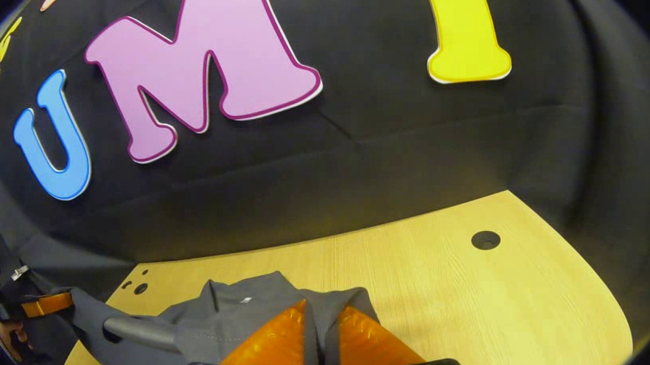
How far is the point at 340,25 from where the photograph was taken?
0.285 metres

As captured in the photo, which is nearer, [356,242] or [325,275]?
[325,275]

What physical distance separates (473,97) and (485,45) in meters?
0.107

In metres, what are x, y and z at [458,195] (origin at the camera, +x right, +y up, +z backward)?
(0.277, -0.027, -0.482)

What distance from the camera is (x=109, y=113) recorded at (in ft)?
1.042

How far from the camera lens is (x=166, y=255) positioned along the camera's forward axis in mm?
576

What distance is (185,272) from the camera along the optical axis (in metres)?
0.566

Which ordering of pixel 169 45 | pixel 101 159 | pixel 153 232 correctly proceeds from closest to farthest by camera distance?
pixel 169 45, pixel 101 159, pixel 153 232

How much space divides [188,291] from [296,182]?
1.301 feet

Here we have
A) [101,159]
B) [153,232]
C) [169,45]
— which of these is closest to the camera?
[169,45]

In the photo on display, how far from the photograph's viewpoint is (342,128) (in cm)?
37.7

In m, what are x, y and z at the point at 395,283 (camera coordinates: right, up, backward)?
(0.115, -0.182, -0.374)

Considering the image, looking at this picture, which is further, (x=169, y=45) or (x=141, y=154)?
(x=141, y=154)

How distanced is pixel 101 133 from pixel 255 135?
316 millimetres

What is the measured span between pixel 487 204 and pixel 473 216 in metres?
0.054

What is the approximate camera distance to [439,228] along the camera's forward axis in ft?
1.510

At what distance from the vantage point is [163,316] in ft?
1.308

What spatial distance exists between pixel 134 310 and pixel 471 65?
933mm

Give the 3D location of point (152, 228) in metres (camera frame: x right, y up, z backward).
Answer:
(-0.400, -0.117, -0.491)

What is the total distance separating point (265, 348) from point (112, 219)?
0.611 meters

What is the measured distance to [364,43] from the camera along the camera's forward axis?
0.988ft

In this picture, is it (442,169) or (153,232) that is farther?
(153,232)

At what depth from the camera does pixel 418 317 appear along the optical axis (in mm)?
294
